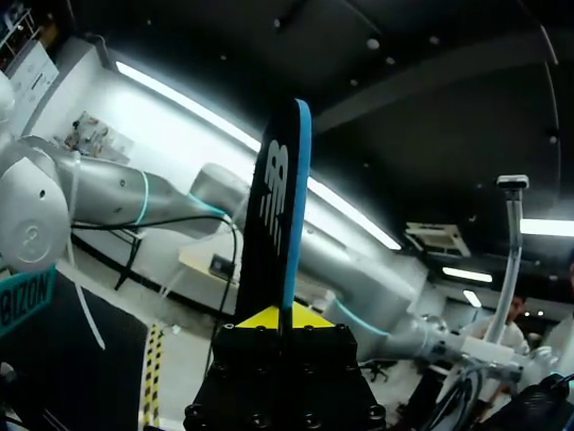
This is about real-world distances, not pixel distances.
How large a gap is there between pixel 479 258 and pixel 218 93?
16.253 ft

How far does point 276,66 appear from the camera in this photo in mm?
2417

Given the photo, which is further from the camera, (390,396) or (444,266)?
(444,266)

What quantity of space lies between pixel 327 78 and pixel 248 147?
151.7 centimetres

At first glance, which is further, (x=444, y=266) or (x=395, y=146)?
(x=444, y=266)

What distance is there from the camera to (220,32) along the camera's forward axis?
2125 mm

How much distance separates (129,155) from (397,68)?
10.763ft

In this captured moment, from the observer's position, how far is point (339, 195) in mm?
3359

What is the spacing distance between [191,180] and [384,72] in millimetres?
2632

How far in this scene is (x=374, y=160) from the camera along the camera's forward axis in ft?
10.558

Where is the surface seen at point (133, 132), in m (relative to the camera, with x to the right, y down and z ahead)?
(-2.160, -1.177, 2.463)

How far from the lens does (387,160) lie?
9.996ft

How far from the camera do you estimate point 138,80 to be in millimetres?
2241

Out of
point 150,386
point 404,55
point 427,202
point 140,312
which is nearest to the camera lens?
point 150,386

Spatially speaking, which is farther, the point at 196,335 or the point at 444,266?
the point at 444,266

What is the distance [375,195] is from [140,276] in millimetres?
4005

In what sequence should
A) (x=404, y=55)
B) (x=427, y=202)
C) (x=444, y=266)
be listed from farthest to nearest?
(x=444, y=266) > (x=427, y=202) > (x=404, y=55)

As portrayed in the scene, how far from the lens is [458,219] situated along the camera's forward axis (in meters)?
2.774

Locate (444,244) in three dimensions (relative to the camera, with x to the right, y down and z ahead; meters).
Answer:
(2.597, 0.462, 3.013)

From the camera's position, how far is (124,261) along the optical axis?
95.79 inches

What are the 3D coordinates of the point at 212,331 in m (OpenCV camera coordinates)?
(-0.967, 1.487, 2.499)

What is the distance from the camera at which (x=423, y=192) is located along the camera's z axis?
3.132m

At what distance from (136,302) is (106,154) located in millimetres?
1883
